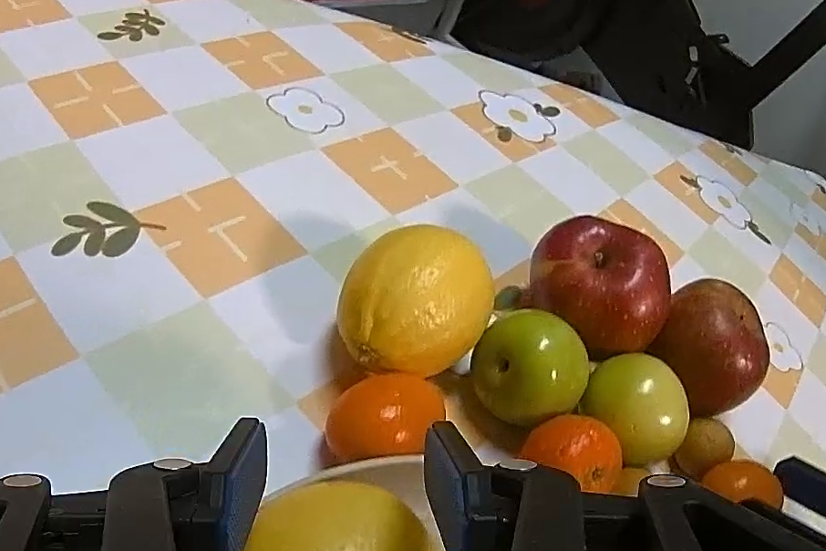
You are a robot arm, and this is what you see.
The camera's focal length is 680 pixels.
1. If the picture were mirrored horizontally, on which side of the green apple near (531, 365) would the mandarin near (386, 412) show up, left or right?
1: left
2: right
2: right
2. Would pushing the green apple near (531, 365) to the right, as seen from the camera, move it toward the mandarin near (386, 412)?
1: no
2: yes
1: no
